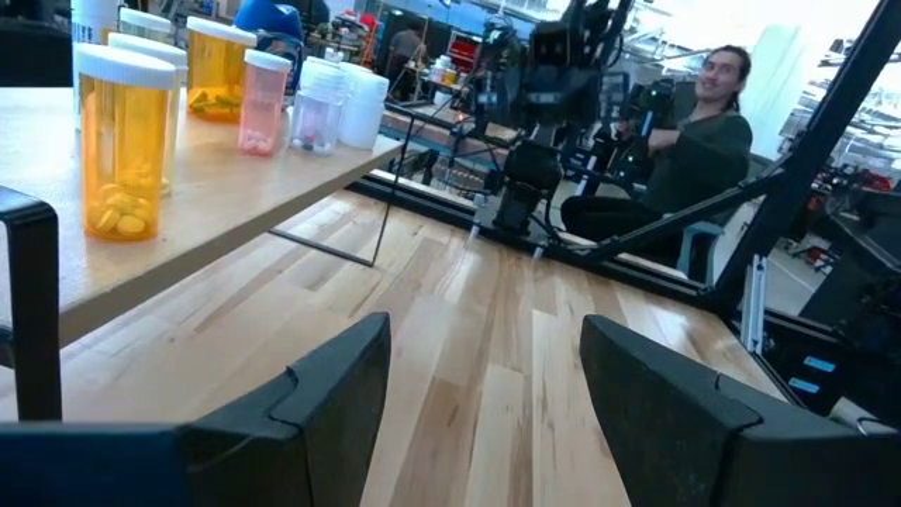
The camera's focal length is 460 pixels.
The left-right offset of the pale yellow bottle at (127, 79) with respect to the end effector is 11.0 cm left.
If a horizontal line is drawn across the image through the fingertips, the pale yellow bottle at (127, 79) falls above it.
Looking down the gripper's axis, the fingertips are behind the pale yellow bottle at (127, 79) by 5.1 cm.
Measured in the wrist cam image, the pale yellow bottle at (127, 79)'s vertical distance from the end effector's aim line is 5.9 cm up.
